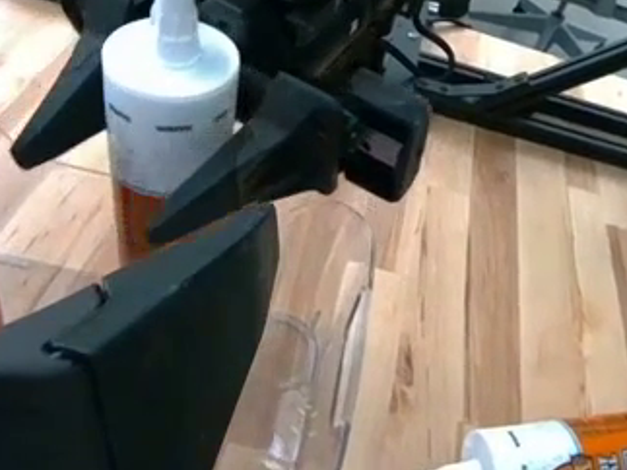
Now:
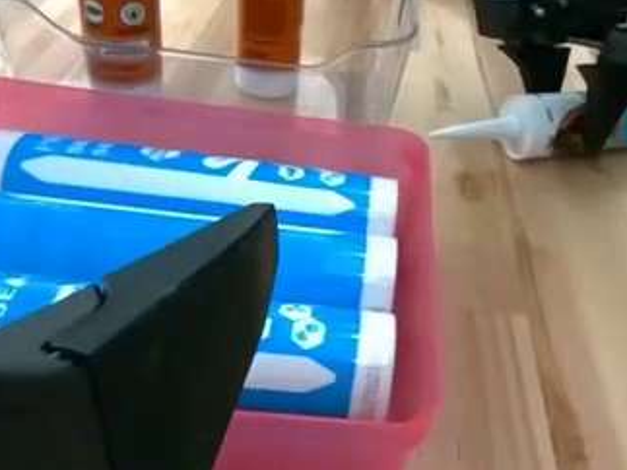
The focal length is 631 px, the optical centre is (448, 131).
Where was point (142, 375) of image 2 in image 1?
on the gripper
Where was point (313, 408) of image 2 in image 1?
out of view
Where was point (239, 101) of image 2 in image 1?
out of view
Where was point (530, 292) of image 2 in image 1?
out of view
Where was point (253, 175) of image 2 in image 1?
out of view
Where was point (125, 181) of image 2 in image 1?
out of view
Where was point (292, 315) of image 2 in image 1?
out of view
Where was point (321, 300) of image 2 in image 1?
out of view
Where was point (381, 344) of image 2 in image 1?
out of view
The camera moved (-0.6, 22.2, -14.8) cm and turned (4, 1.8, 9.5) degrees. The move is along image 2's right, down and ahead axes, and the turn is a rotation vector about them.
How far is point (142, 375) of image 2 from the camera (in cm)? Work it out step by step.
In image 1: it moves with the camera, so can't triangulate
Depth by eye ≈ 6.8 cm
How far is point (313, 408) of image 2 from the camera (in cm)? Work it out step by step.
In image 1: out of view, so can't triangulate
Depth by eye ≈ 26.3 cm
